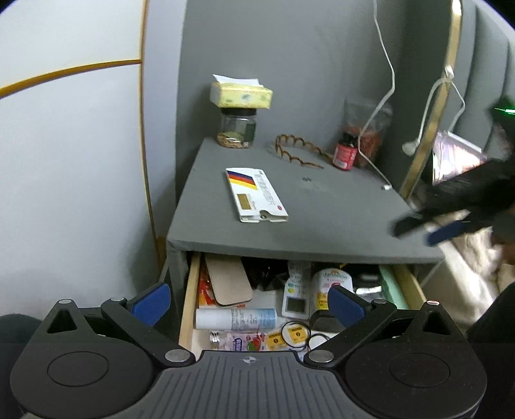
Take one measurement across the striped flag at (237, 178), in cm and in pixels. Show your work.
Actual size ≈ 5.3 cm
Edges: (227, 175), (255, 183)
Size in the image = √((255 - 227)² + (183 - 175)²) = 29 px
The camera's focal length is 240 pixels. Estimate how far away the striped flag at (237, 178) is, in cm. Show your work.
Depth = focal length · actual size / size in the image = 240 · 5.3 / 29 = 43.9 cm
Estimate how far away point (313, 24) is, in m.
0.433
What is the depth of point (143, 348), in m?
0.062
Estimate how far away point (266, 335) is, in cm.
34.7
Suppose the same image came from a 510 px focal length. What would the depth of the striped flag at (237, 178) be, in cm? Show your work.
Depth = focal length · actual size / size in the image = 510 · 5.3 / 29 = 93.2 cm
